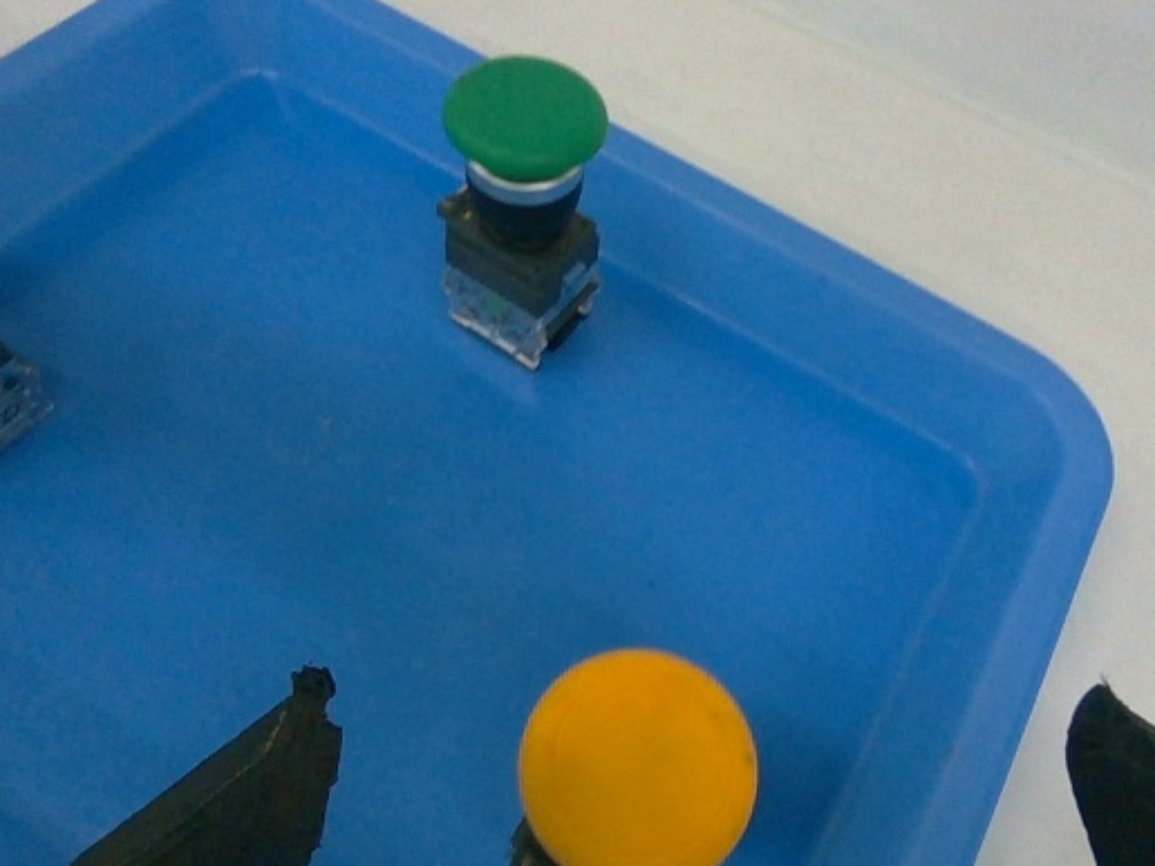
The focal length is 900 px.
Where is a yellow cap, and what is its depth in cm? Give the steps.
Position in the image: (634, 770)
Edge pixels: (552, 685), (724, 857)
Span in pixels = sqrt((724 - 552)**2 + (857 - 685)**2) = 243 px
Actual span ~ 3.7 cm
Distance = focal length * actual span / span in pixels = 900 * 3.7 / 243 = 13.7 cm
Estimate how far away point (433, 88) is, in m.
0.283
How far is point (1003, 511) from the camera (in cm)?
24.8
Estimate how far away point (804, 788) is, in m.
0.219
